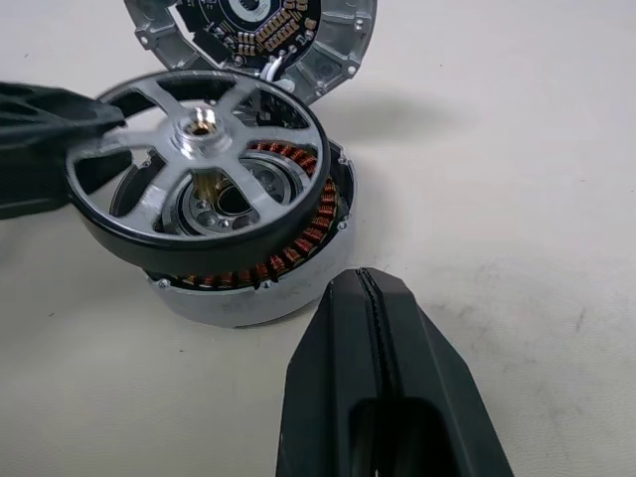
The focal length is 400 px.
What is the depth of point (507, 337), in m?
0.138
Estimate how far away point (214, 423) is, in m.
0.126
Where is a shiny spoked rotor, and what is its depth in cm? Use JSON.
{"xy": [220, 203], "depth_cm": 12.8}
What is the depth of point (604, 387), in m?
0.127
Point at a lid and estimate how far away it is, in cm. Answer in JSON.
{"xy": [303, 45], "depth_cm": 15.6}
